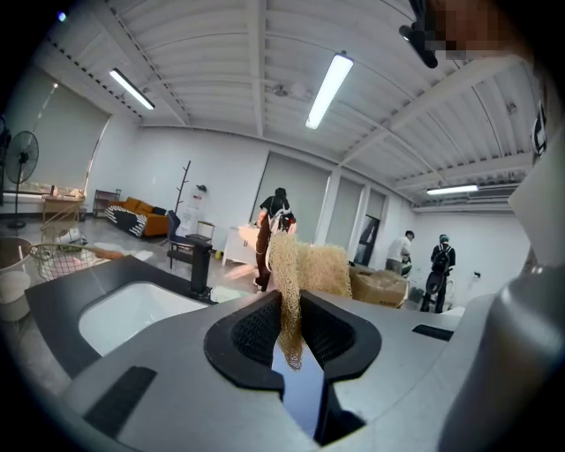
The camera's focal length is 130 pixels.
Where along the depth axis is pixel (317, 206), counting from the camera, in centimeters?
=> Depth: 315.6 cm.
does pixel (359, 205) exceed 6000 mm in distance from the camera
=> no
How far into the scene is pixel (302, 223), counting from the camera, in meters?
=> That's 3.105 m.
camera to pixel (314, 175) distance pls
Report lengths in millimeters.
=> The depth is 3123 mm.
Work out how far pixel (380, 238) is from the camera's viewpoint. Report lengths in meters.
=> I'd estimate 3.317 m.
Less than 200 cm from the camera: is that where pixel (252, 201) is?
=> no
